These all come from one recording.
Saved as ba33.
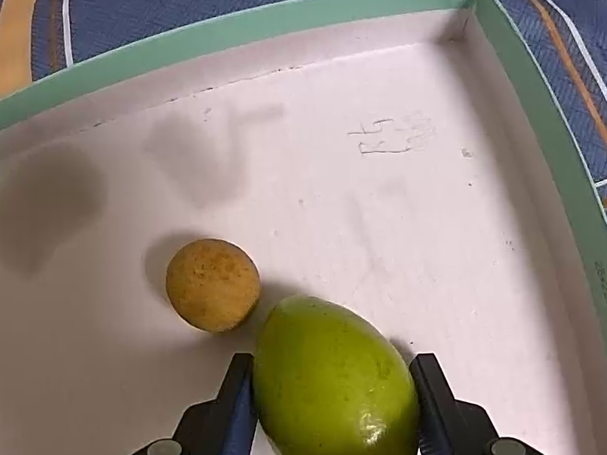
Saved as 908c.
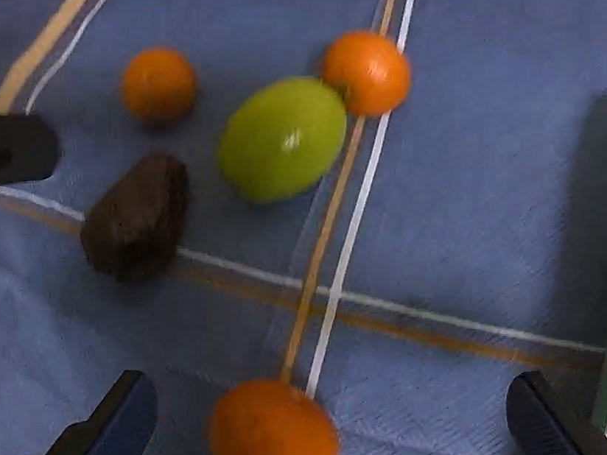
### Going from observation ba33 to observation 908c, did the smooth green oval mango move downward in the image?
no

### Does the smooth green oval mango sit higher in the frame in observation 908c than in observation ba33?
yes

